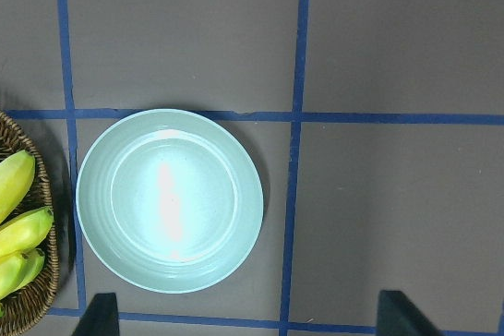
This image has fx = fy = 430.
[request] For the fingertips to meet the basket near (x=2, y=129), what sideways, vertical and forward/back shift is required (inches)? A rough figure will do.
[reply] Left: 9 inches / up: 2 inches / forward: 12 inches
